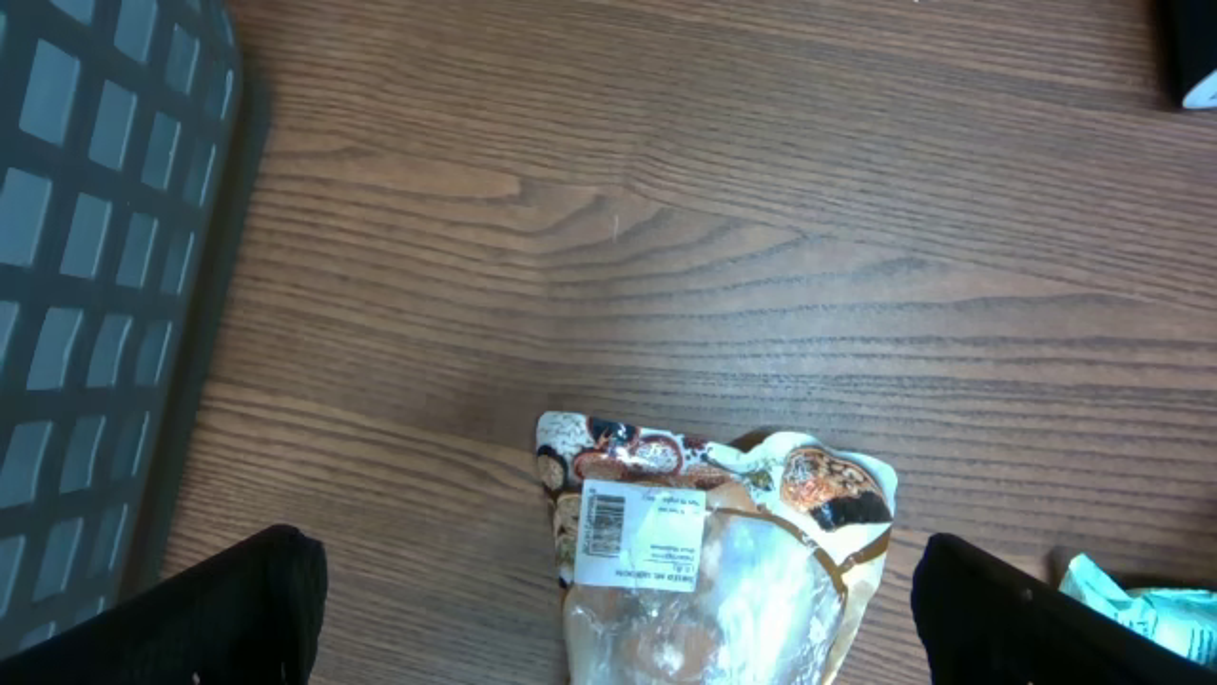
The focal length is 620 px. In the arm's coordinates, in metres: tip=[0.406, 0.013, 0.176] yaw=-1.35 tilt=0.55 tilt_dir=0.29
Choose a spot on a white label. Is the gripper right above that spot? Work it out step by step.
White label: at (639, 522)
Going straight down, the gripper lands at: (625, 464)
Error right in the image: about 0.005 m
Error up in the image: about -0.022 m
Image right, in the arm's axes = (cos(yaw), sin(yaw)) = (cos(-1.35), sin(-1.35)) = (0.219, -0.976)
Image up, in the arm's axes = (-sin(yaw), cos(yaw)) = (0.976, 0.219)
Move = error right * image right + error up * image up = 0.005 * (0.219, -0.976) + (-0.022) * (0.976, 0.219) = (-0.020, -0.010) m
New position = tip + move = (0.406, 0.013) + (-0.020, -0.010) = (0.386, 0.003) m
Length of the move = sqrt((-0.020)^2 + (-0.010)^2) = 0.022 m
Lined up (within 0.02 m)? 0.022 >= 0.02, so no
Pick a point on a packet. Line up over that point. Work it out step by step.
Packet: at (719, 541)
Going straight down, the gripper lands at: (625, 464)
Error right in the image: about 0.038 m
Error up in the image: about -0.029 m
Image right, in the arm's axes = (cos(yaw), sin(yaw)) = (cos(-1.35), sin(-1.35)) = (0.219, -0.976)
Image up, in the arm's axes = (-sin(yaw), cos(yaw)) = (0.976, 0.219)
Move = error right * image right + error up * image up = 0.038 * (0.219, -0.976) + (-0.029) * (0.976, 0.219) = (-0.020, -0.043) m
New position = tip + move = (0.406, 0.013) + (-0.020, -0.043) = (0.386, -0.030) m
Length of the move = sqrt((-0.020)^2 + (-0.043)^2) = 0.047 m
Lined up already (within 0.02 m)? 0.047 >= 0.02, so no
